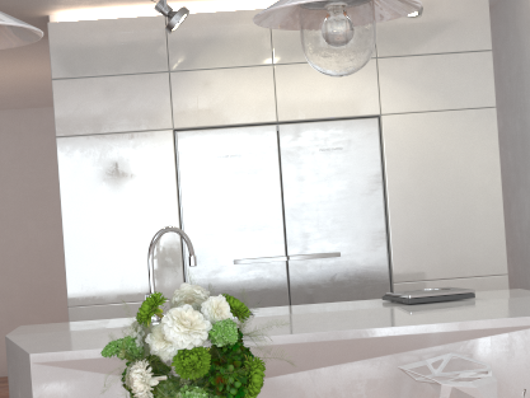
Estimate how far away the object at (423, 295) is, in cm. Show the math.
Endpoints: (383, 299), (474, 292)
True size ≈ 39.6 cm
Apparent size = sqrt((474 - 383)^2 + (299 - 292)^2) = 91 px
Focal length ≈ 1130 px
Depth = focal length * true size / apparent size = 1130 * 39.6 / 91 = 491.7 cm
